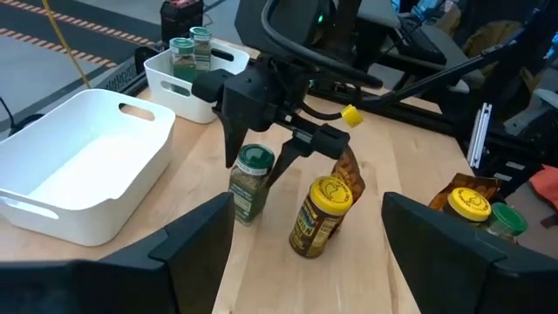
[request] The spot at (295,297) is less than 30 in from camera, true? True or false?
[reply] True
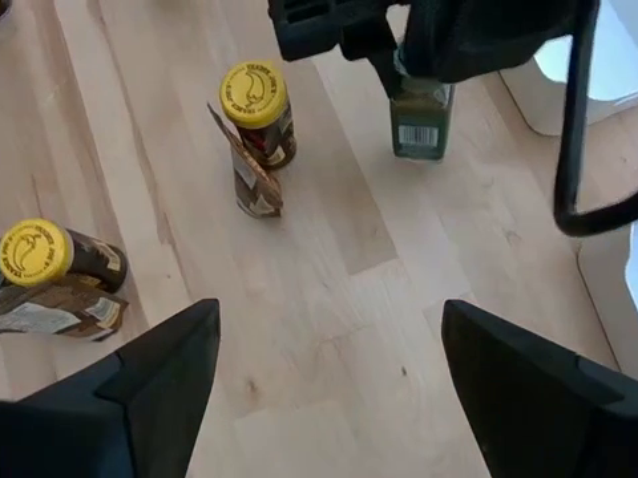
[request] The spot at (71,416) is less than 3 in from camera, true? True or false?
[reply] True
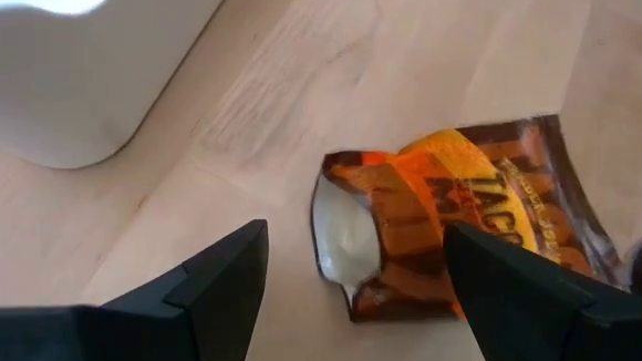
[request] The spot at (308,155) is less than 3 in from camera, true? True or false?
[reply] False
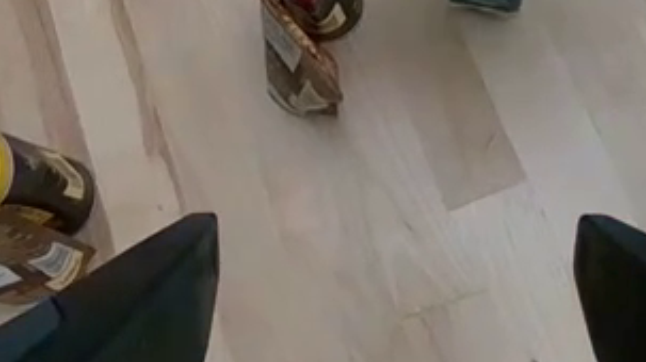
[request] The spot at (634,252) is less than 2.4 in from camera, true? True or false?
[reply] False
